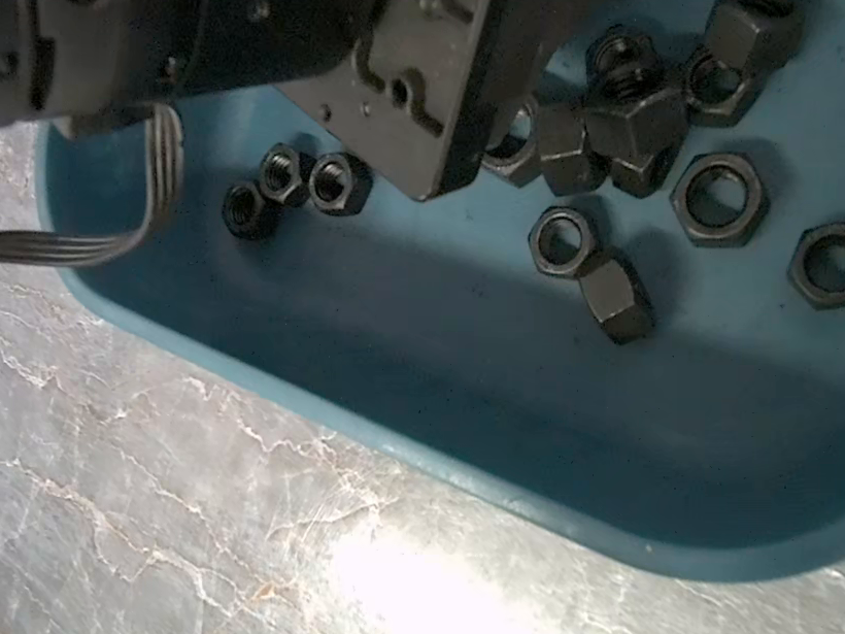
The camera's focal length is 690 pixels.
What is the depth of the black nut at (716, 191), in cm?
16.0
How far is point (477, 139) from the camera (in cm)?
12.3
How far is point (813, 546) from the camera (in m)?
0.11
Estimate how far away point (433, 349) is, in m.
0.21
